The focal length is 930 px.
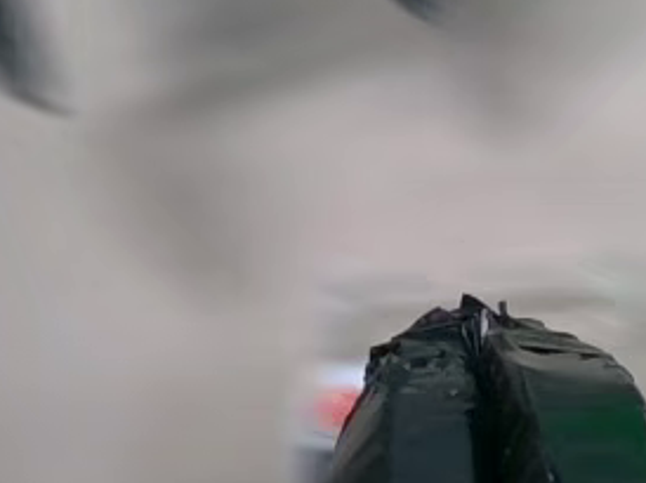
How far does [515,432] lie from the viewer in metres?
0.07

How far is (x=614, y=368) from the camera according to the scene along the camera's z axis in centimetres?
7.7

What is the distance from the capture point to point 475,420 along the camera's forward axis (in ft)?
0.24

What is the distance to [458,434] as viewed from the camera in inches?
2.67

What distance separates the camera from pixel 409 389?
0.247ft

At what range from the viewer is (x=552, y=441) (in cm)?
6.5

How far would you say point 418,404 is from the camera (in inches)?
2.86

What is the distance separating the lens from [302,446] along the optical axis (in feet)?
0.51

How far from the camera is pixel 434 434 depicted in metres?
0.07
